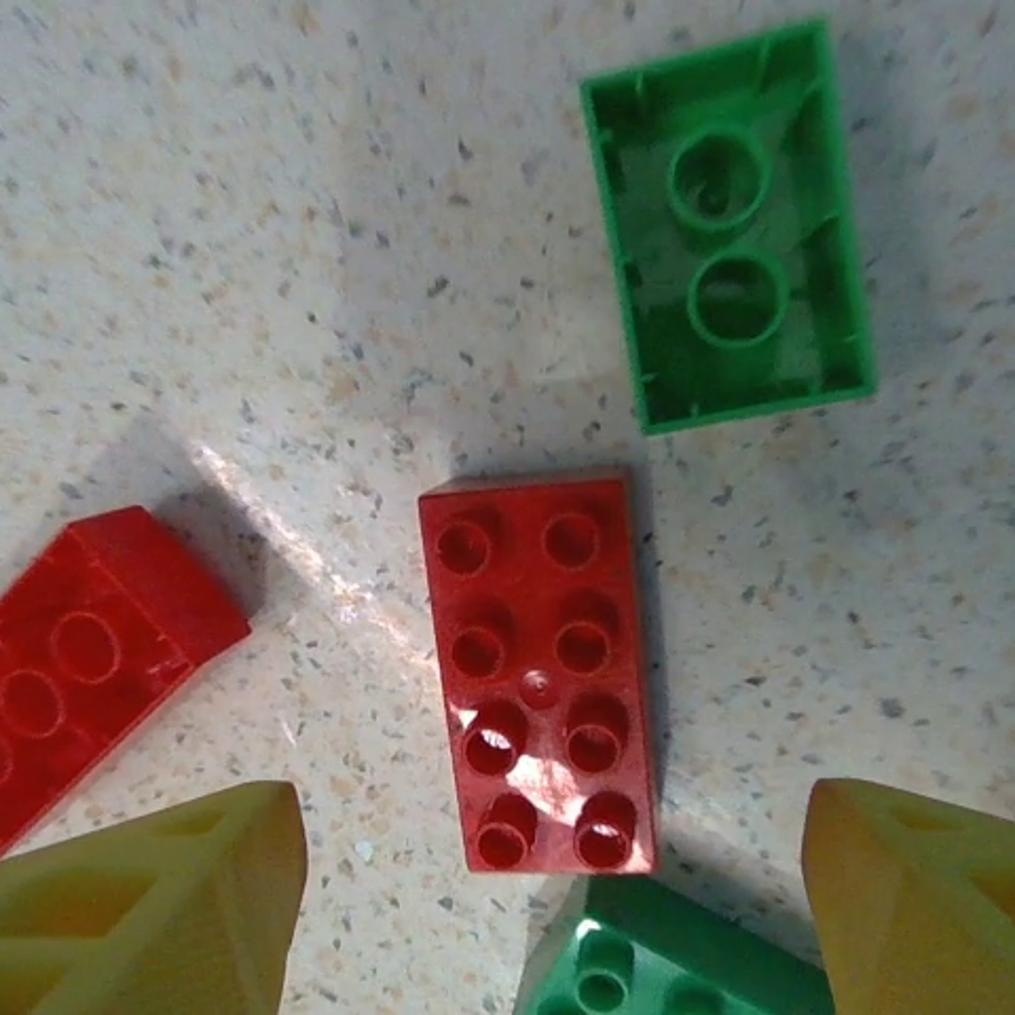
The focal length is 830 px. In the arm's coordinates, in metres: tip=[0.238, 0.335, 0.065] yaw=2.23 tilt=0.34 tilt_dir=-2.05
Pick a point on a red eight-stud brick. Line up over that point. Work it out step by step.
Red eight-stud brick: at (538, 673)
Spot straight below the gripper: (583, 713)
Offset right in the image ~ -0.008 m
Offset up in the image ~ 0.005 m
Image right, in the arm's axes = (cos(yaw), sin(yaw)) = (cos(2.23), sin(2.23)) = (-0.612, 0.790)
Image up, in the arm's axes = (-sin(yaw), cos(yaw)) = (-0.790, -0.612)
Move = offset right * image right + offset up * image up = -0.008 * (-0.612, 0.790) + 0.005 * (-0.790, -0.612) = (0.001, -0.009) m
Target = tip + move = (0.238, 0.335) + (0.001, -0.009) = (0.239, 0.326) m
Distance to move = sqrt(0.001**2 + (-0.009)**2) = 0.009 m
Lined up to begin with (within 0.02 m)? 0.009 < 0.02, so yes
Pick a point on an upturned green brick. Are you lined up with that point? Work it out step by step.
Upturned green brick: at (728, 223)
Spot straight below the gripper: (583, 713)
Offset right in the image ~ 0.020 m
Offset up in the image ~ 0.069 m
Image right, in the arm's axes = (cos(yaw), sin(yaw)) = (cos(2.23), sin(2.23)) = (-0.612, 0.790)
Image up, in the arm's axes = (-sin(yaw), cos(yaw)) = (-0.790, -0.612)
Move = offset right * image right + offset up * image up = 0.020 * (-0.612, 0.790) + 0.069 * (-0.790, -0.612) = (-0.067, -0.026) m
Target = tip + move = (0.238, 0.335) + (-0.067, -0.026) = (0.171, 0.309) m
Distance to move = sqrt((-0.067)**2 + (-0.026)**2) = 0.072 m
Lined up (within 0.02 m)? 0.072 >= 0.02, so no
